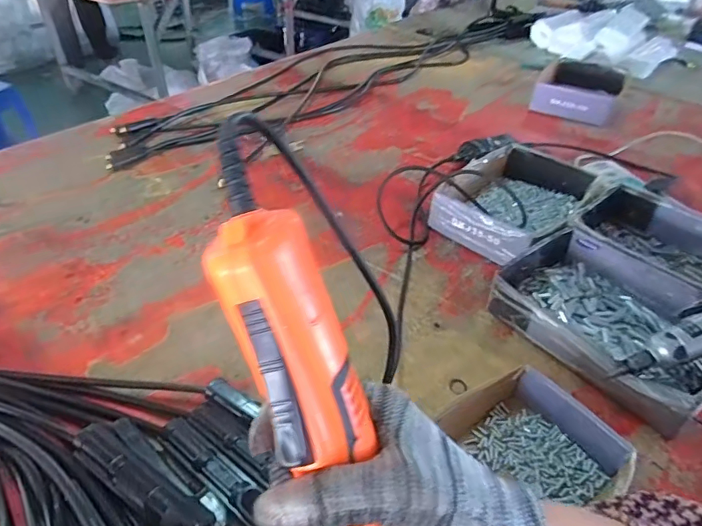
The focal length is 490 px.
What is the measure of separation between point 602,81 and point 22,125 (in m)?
2.445

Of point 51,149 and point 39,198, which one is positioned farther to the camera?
point 51,149

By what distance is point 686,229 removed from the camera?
748 millimetres

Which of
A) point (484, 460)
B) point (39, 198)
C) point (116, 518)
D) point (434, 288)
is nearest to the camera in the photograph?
point (116, 518)

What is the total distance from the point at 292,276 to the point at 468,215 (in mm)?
581

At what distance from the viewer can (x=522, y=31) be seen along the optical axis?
1.875 meters

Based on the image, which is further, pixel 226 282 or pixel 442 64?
pixel 442 64

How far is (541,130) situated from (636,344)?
679 millimetres

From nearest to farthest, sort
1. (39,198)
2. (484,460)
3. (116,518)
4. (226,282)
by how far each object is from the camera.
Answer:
(226,282)
(116,518)
(484,460)
(39,198)

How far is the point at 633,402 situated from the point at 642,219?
381 millimetres

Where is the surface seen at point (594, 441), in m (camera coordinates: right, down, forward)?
(0.232, 0.171, 0.473)

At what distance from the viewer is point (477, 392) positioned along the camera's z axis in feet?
1.667

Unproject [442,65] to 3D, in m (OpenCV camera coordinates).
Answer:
(0.278, -0.603, 1.491)

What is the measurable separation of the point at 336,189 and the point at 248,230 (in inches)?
27.34

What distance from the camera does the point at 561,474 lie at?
18.42 inches

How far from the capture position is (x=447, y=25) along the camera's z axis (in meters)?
2.140

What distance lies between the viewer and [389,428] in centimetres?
21.7

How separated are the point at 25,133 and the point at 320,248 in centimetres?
226.0

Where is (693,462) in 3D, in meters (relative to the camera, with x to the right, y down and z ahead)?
(0.338, 0.198, 0.493)

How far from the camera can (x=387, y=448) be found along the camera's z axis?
0.208 meters

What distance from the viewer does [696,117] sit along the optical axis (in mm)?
1310

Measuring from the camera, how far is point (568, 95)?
117.7 cm

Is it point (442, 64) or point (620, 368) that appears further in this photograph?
point (442, 64)
